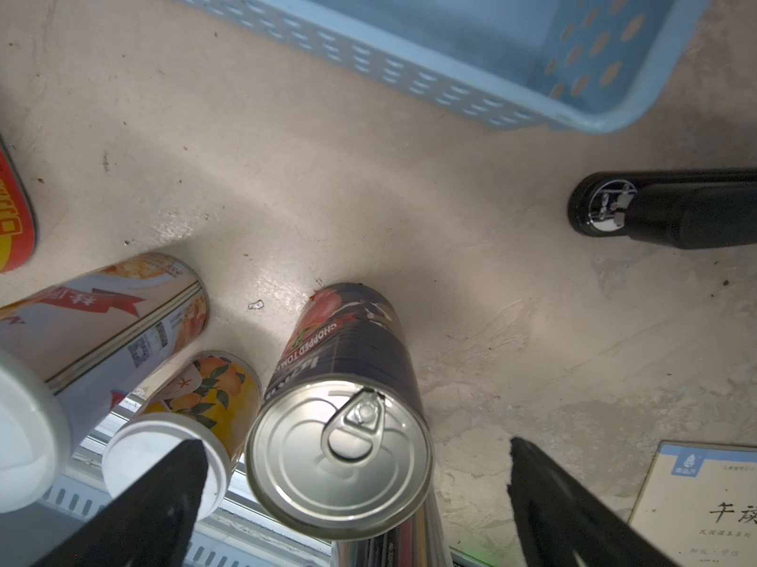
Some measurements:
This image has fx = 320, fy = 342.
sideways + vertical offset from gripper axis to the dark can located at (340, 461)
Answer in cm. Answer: Left by 0.7 cm / down by 2.7 cm.
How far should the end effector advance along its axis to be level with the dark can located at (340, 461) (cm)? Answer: ~2.0 cm.
